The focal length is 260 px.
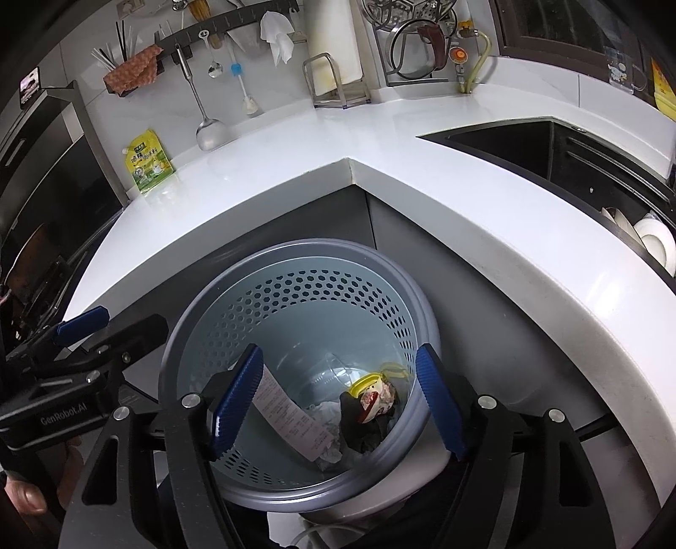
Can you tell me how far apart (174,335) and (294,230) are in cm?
18.7

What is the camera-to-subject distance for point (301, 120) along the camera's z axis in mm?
555

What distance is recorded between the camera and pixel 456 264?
215mm

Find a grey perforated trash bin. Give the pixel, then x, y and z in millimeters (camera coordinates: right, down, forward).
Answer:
(296, 249), at (-48, -43, 288)

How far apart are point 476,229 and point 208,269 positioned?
11.08 inches

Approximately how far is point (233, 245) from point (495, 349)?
297mm

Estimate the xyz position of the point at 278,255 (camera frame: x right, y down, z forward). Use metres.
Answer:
(-0.070, -0.038, 0.293)

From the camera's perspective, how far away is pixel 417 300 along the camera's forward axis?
19.9 centimetres

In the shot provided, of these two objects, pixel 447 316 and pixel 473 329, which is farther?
pixel 447 316

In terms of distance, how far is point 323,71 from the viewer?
0.521 metres

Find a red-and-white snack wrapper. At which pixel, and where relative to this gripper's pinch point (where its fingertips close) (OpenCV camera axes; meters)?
[376,399], offset (0.046, 0.106, 0.179)

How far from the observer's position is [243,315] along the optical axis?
0.319 meters

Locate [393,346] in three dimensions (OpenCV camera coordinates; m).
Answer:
(0.063, 0.069, 0.295)

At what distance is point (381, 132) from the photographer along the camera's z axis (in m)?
0.315

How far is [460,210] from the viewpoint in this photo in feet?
0.509

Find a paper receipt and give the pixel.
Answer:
(292, 416)

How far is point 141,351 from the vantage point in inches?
4.07

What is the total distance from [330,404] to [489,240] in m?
0.342

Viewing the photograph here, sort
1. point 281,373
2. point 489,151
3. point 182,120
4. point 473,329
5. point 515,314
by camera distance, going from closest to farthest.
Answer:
point 515,314
point 473,329
point 489,151
point 281,373
point 182,120

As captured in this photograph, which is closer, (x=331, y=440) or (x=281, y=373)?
(x=331, y=440)
